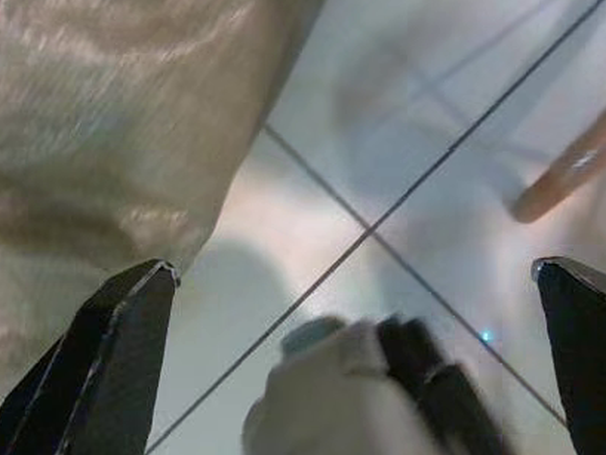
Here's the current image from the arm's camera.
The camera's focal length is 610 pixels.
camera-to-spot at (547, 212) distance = 0.441m.
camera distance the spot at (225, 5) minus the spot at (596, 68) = -0.189m.
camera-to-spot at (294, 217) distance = 0.481m.
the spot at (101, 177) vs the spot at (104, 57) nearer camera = The spot at (104, 57).
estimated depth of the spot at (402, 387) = 0.192m.
